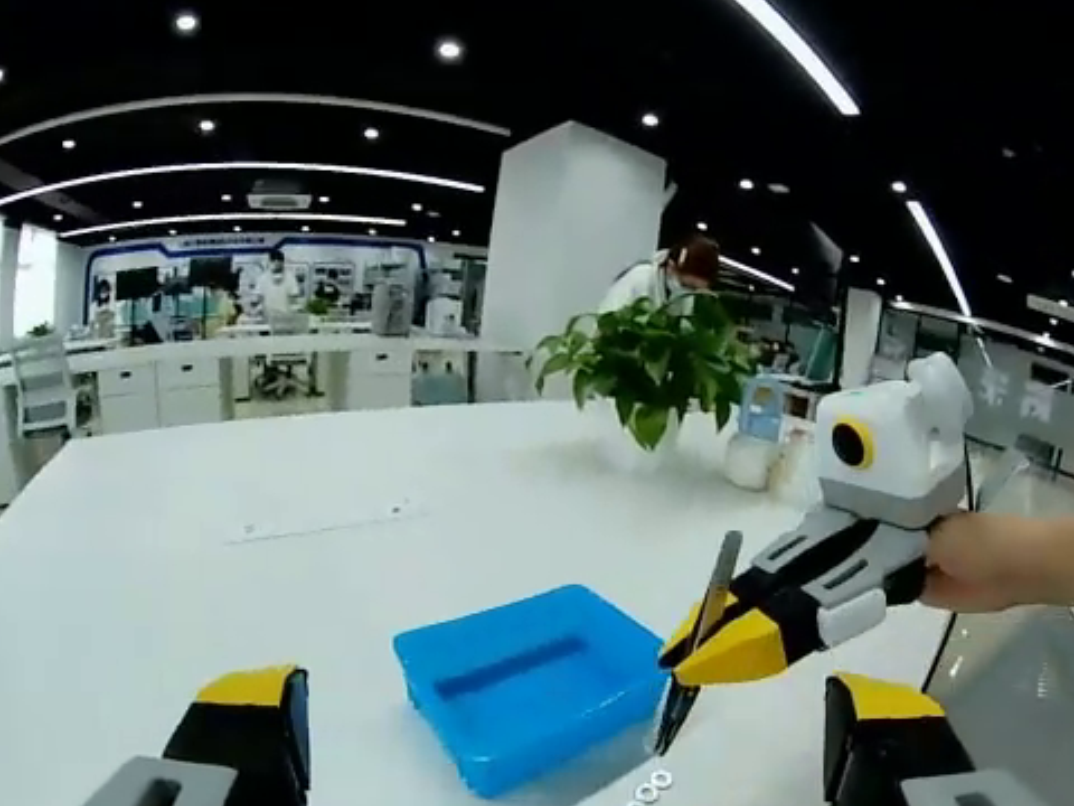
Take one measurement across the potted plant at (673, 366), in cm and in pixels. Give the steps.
True size ≈ 32.5 cm
Endpoints: (573, 393), (746, 347)
Size in pixels = √((746 − 573)² + (393 − 347)²) = 179 px
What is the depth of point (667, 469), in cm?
88.5
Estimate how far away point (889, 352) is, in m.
4.901
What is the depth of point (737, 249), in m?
4.996
